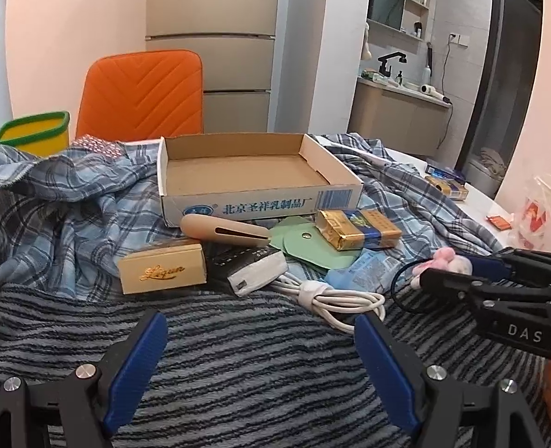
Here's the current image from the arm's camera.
Question: The small gold box located at (162, 271) closer than the striped blanket located at (250, 391)?
Answer: nope

Question: For this photo, is the point at (428, 133) or the point at (21, 240) closer to the camera?
Answer: point at (21, 240)

Question: What's the z-distance of the point at (442, 184) from the camera, in inches? Digits only.
Answer: 17.6

Question: How far back from the lens is the point at (484, 341), in inches? Digits only.
Answer: 6.1

Question: Please compute the straight-line distance between the striped blanket located at (250, 391) and the small gold box located at (162, 271). In inches, please. Digits only.
Answer: 3.6

